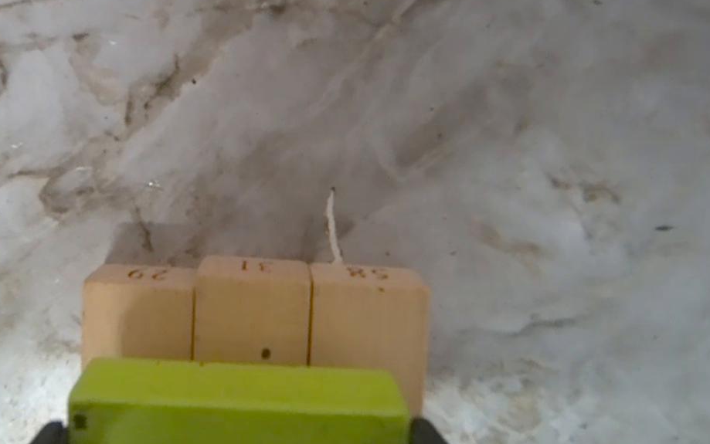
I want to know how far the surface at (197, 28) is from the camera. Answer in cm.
Around 11.2 cm.
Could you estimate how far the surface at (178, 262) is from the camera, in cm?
Around 12.1 cm.
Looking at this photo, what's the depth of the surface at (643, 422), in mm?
Around 146 mm.
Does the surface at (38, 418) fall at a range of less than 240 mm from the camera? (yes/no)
Yes.
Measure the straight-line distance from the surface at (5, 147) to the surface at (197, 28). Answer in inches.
Around 2.1 in.
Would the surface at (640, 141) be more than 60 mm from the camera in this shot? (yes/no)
Yes.
